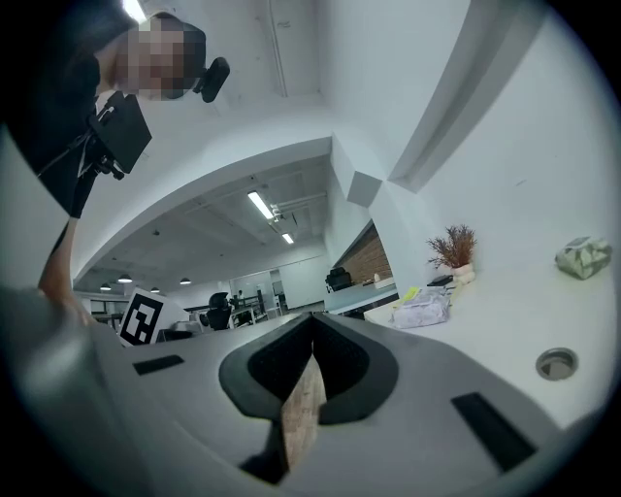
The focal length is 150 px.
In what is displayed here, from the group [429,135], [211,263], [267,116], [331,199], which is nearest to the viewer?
[429,135]

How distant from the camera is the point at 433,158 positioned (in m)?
0.603

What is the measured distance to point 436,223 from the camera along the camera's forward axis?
0.753 m

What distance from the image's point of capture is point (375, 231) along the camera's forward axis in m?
1.754

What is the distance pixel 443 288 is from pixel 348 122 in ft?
4.687

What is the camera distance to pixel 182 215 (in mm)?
2854

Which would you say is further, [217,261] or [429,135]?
[217,261]

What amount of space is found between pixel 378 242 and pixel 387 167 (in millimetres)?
1067

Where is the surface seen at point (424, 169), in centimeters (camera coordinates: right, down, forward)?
(67.4, -45.2, 69.7)

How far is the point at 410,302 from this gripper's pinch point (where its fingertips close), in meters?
0.461

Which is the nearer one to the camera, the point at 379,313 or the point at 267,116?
the point at 379,313

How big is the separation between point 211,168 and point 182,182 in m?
0.376

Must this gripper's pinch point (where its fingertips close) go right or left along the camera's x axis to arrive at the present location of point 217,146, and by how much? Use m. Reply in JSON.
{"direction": "left", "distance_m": 1.026}

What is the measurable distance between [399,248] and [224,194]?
3412mm

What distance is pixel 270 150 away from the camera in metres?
1.175

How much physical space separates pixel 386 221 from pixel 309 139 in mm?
1000

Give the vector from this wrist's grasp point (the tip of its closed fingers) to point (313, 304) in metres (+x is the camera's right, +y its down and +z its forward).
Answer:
(0.044, 1.912, 4.459)

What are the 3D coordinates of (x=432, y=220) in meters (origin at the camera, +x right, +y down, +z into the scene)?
(0.767, -0.150, 0.779)

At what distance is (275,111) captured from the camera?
52.28 inches

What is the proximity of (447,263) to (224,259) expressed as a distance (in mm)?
5570

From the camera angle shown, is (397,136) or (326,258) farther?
(326,258)

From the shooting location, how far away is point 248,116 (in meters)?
1.334

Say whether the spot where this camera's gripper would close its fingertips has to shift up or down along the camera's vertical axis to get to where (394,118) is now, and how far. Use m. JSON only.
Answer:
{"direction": "up", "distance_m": 0.727}

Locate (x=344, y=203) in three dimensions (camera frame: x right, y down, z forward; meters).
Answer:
(0.503, -0.640, 2.211)

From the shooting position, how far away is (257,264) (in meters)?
4.708

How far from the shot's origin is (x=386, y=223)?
1.036 meters

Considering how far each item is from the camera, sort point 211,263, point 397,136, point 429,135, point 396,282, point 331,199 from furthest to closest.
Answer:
point 211,263 > point 331,199 > point 396,282 > point 397,136 > point 429,135
